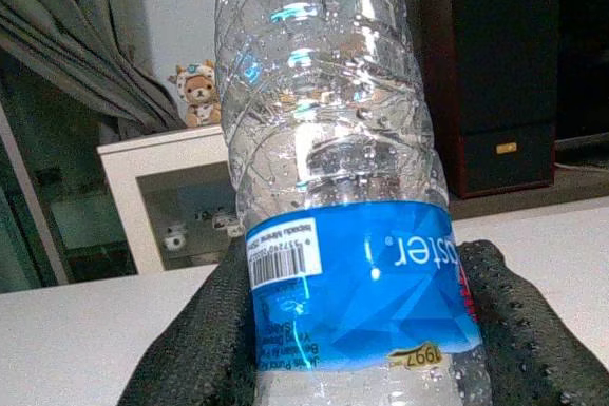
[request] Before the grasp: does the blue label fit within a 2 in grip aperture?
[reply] yes
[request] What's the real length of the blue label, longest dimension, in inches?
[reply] 1.5 in
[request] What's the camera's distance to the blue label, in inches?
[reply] 2.7 in
